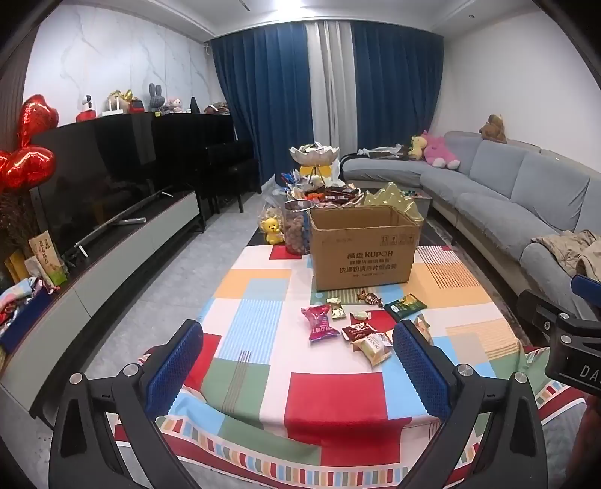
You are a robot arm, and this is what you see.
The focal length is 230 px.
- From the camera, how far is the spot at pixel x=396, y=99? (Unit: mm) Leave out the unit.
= 2212
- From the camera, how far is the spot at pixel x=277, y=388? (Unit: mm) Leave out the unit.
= 324
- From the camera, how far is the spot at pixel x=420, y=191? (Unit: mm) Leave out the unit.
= 1882
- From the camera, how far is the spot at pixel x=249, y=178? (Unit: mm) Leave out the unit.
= 2531
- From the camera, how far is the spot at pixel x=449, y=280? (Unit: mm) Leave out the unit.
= 515
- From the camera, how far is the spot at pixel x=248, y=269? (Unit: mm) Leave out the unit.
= 634
